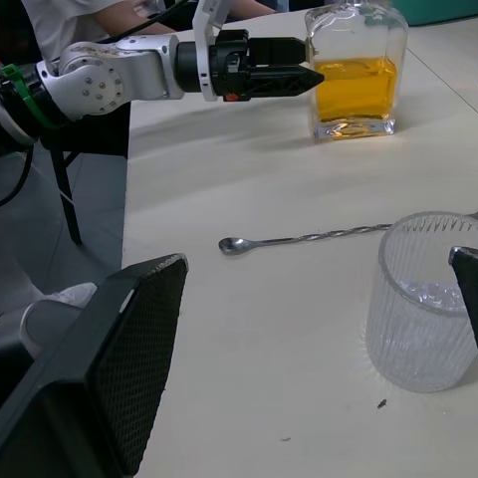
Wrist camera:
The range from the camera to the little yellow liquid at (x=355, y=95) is 39.0 cm.
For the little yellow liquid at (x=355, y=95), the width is 8.0 cm.
